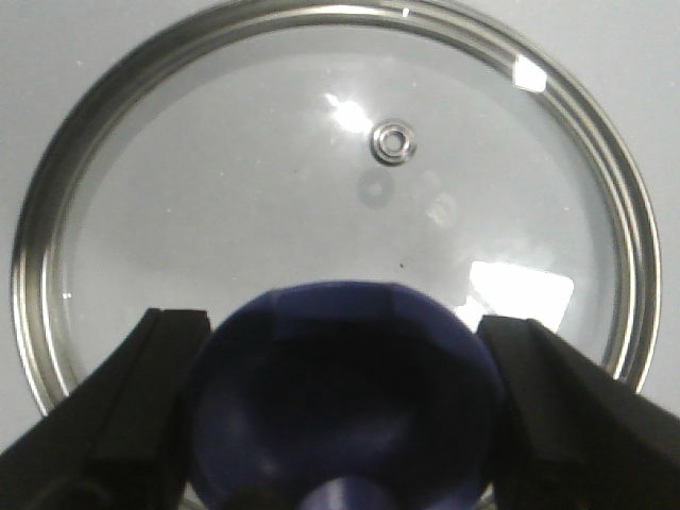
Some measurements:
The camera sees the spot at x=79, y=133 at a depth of fourteen centimetres.
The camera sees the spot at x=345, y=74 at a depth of fourteen centimetres.
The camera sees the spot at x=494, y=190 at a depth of fourteen centimetres.
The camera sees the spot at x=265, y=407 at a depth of nine centimetres.
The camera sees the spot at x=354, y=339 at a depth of nine centimetres.
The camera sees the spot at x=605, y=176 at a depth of fourteen centimetres.
